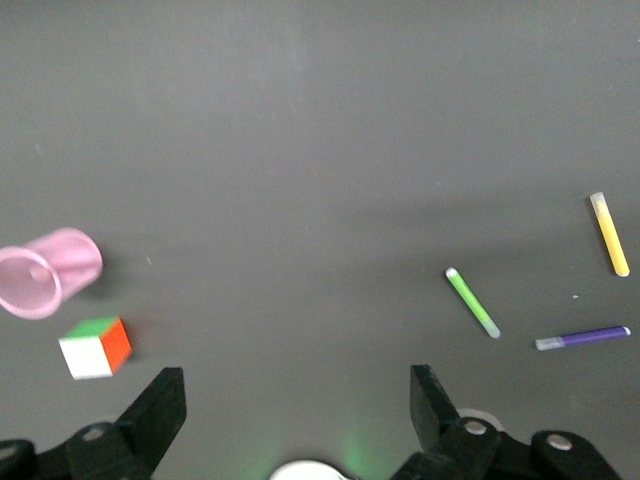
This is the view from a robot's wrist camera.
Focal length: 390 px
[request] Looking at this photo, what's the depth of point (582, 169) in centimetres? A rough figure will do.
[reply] Depth: 51 centimeters.
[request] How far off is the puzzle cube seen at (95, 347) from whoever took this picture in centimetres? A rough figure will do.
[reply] Around 55 centimeters.
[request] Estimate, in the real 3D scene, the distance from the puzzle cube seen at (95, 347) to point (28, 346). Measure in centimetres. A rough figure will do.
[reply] About 16 centimeters.
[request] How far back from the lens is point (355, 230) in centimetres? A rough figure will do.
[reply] Around 54 centimeters.
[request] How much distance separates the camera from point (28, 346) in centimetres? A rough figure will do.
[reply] It's about 62 centimeters away.
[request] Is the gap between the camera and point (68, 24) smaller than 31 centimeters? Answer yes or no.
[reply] no
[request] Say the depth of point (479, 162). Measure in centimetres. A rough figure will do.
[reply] Around 51 centimeters.
